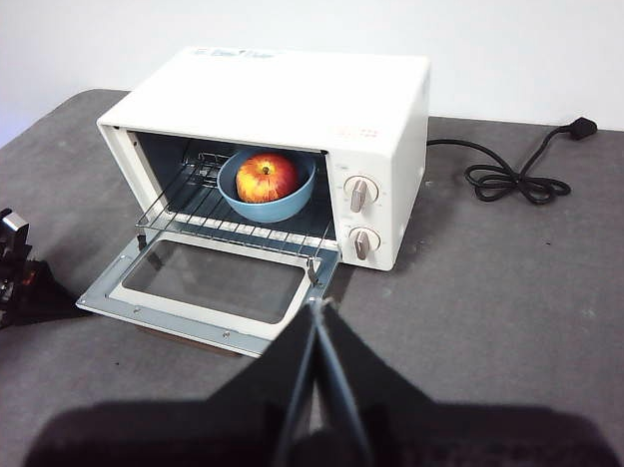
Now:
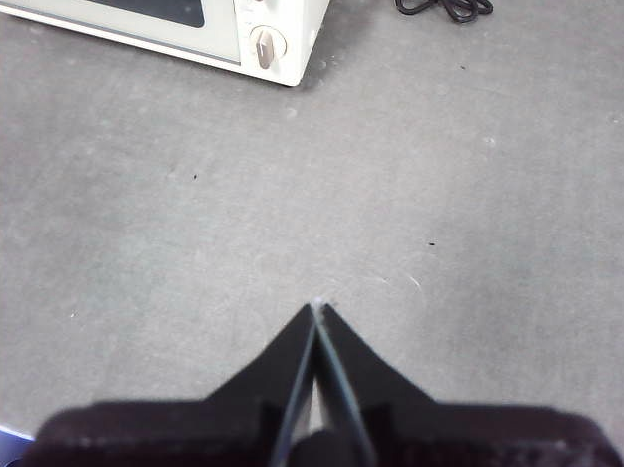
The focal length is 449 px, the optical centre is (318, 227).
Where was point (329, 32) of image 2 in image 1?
[417, 222]
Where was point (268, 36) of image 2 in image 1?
[364, 235]
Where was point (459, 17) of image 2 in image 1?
[537, 200]
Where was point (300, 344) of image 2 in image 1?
on the gripper
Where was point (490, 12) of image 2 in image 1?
[568, 192]
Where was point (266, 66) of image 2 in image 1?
[363, 257]
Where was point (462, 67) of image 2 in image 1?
[547, 243]
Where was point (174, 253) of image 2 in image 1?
hidden
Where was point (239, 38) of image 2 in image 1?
[340, 237]
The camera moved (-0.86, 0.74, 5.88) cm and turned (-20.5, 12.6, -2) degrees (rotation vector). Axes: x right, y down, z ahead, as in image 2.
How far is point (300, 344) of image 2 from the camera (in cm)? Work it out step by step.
Same point in image 1: it moves with the camera, so can't triangulate
Depth by eye ≈ 10.1 cm
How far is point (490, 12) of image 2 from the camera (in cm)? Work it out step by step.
Same point in image 1: (568, 192)
Lens distortion: small
Without the rotation = (568, 192) rotated by (20.5, -12.6, 2) degrees = (470, 37)
Parallax in y = 37 − 12 = 25 px
Pixels from centre = 37 − 227 = -190 px
Depth = (focal length × move down − pixels from centre × move ahead) / parallax = (449 × 0.74 − (-190) × 5.88) / 25 = (332.26 − (-1117.2)) / 25 = 1449.46 / 25 = 58.0 cm
